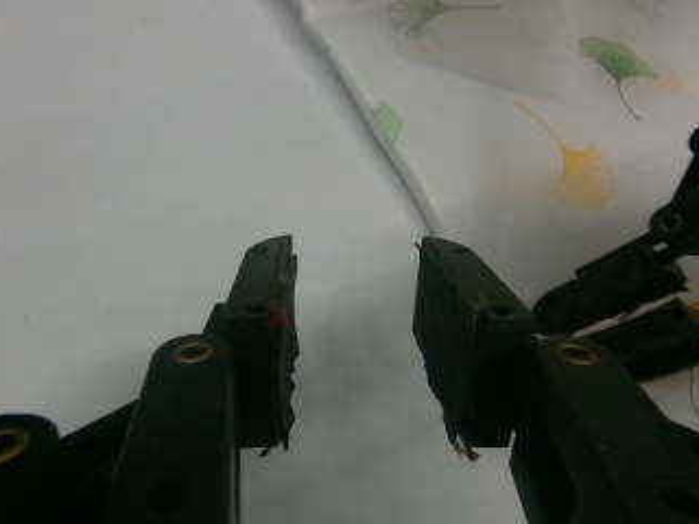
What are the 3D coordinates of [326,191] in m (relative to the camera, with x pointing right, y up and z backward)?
(-0.011, 0.032, -0.213)

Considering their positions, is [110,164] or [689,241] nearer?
[689,241]

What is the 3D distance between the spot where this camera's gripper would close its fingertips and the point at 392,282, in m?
0.08

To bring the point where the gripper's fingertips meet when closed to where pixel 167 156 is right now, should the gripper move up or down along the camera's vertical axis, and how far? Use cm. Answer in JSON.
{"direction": "up", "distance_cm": 5.1}

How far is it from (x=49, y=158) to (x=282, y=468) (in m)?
0.17

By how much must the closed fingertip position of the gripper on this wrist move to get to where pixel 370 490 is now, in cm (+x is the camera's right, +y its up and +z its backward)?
(0.5, -6.7, -3.2)

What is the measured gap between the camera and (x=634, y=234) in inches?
8.52

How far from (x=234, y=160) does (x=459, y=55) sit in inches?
5.80

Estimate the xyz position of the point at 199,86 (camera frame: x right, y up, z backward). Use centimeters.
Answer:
(-8.0, 9.4, -24.6)

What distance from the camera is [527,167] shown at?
23.0 centimetres

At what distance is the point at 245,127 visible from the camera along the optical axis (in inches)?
9.12

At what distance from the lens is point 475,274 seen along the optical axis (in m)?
0.09

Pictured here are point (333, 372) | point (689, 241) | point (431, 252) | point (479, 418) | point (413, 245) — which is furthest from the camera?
point (413, 245)

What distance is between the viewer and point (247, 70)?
259 millimetres

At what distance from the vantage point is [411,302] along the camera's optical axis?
18.5cm

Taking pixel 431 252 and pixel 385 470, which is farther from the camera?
pixel 385 470

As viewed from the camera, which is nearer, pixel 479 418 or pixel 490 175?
pixel 479 418

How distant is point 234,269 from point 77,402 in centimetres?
7.1

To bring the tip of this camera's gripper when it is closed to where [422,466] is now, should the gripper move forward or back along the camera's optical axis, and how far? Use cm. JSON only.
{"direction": "forward", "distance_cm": 3.8}

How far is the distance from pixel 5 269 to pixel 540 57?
0.29 meters

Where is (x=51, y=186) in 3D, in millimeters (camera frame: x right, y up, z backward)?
(-128, 33, -194)

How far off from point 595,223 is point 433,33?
0.15 m

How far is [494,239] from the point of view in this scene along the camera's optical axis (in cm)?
20.5

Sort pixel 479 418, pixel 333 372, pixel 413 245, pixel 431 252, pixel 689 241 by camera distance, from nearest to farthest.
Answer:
pixel 479 418, pixel 431 252, pixel 689 241, pixel 333 372, pixel 413 245

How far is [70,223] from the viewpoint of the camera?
0.606 ft

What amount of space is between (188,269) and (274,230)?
3.9cm

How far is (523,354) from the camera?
7.8 cm
